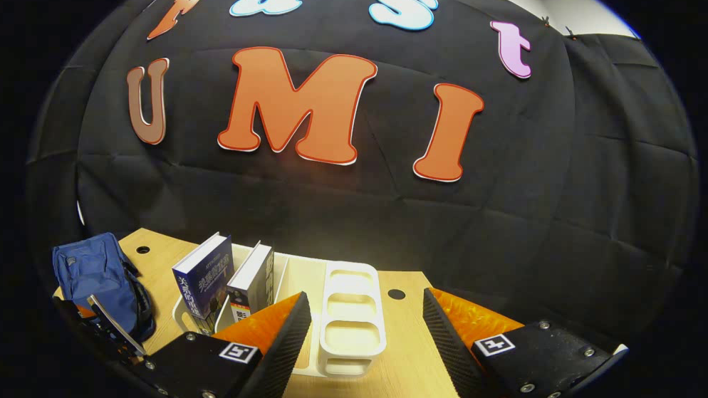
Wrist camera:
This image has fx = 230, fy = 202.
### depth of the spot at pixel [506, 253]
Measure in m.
The depth is 0.696 metres.

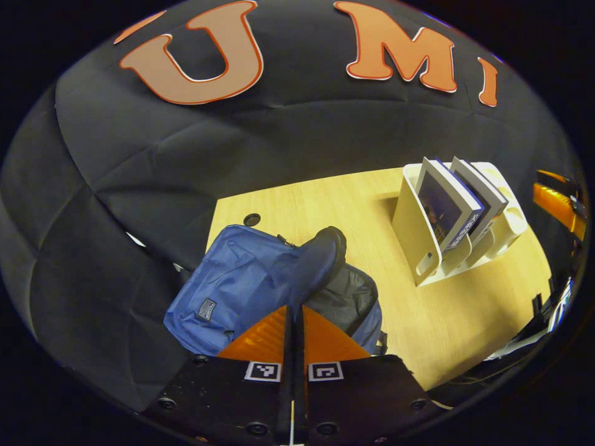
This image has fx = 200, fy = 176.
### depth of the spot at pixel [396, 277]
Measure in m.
The depth is 0.416 metres.

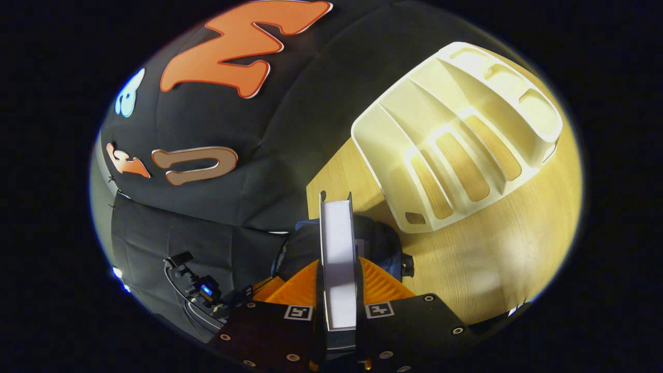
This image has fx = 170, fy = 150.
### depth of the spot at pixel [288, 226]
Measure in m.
The depth is 0.921 metres.

